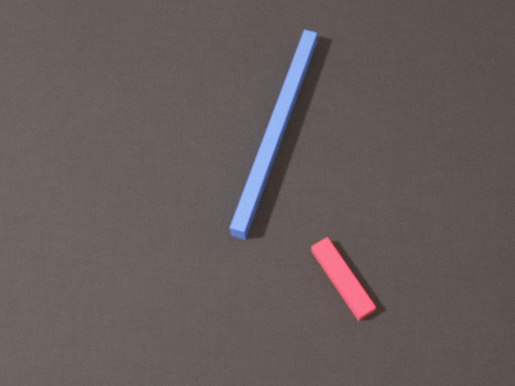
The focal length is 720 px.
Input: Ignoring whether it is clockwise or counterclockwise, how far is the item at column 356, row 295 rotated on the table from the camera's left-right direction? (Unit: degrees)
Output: 60
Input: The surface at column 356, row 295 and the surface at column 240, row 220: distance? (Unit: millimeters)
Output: 101
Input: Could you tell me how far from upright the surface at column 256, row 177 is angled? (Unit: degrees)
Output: 90
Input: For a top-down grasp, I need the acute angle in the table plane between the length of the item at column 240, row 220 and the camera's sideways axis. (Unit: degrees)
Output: 72
